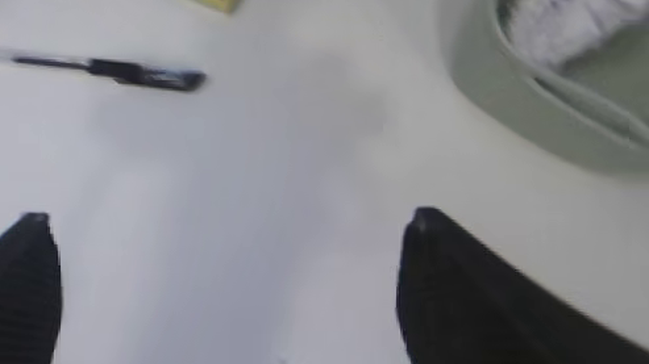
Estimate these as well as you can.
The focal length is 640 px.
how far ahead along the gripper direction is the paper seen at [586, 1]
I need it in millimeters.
Close to 247 millimeters.
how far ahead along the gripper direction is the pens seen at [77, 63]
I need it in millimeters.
Close to 269 millimeters.
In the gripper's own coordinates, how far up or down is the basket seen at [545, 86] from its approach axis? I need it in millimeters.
It's 51 millimeters down.
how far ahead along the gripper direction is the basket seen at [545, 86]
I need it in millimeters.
Close to 178 millimeters.
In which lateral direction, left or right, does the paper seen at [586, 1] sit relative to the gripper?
Easy: right.
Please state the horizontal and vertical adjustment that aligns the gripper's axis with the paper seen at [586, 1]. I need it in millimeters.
It's 206 millimeters to the right and 30 millimeters down.
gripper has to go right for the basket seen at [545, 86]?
Yep.
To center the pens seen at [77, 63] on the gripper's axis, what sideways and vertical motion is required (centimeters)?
In the gripper's own frame, pointing the fingers straight at the pens seen at [77, 63] calls for a shift of 8.6 centimeters to the left and 7.3 centimeters down.
